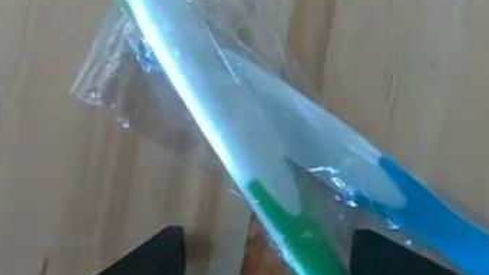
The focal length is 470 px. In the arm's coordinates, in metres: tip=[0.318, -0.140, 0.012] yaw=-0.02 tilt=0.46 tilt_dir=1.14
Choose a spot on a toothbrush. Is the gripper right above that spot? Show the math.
Toothbrush: at (222, 105)
Going straight down, the gripper lands at: (264, 256)
Gap right in the image ≈ -0.013 m
Gap up in the image ≈ 0.033 m
Image right, in the arm's axes = (cos(yaw), sin(yaw)) = (cos(-0.02), sin(-0.02)) = (1.000, -0.020)
Image up, in the arm's axes = (-sin(yaw), cos(yaw)) = (0.020, 1.000)
Move = gap right * image right + gap up * image up = -0.013 * (1.000, -0.020) + 0.033 * (0.020, 1.000) = (-0.012, 0.033) m
Goal = tip + move = (0.318, -0.140) + (-0.012, 0.033) = (0.306, -0.107) m
Distance to move = sqrt((-0.012)^2 + 0.033^2) = 0.035 m
Lined up (within 0.02 m)? 0.035 >= 0.02, so no
